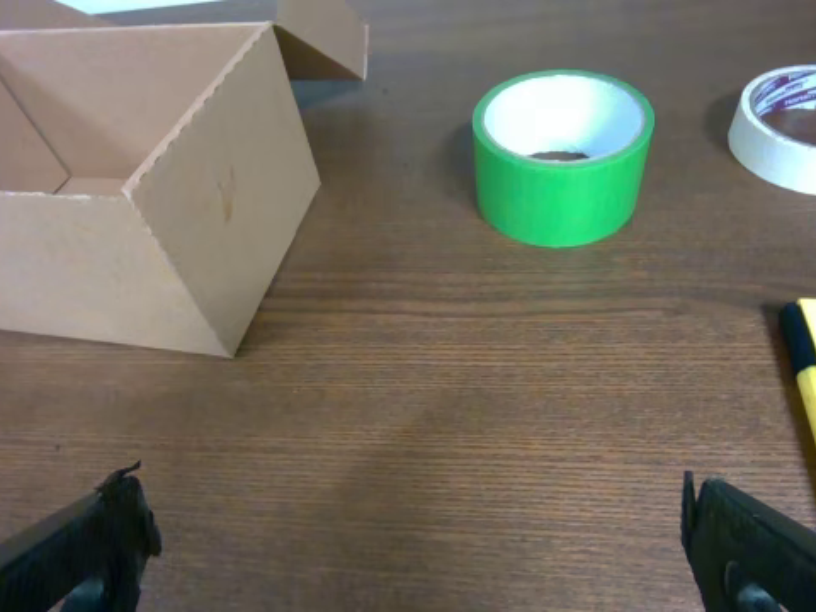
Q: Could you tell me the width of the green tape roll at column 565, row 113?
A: 82 millimeters
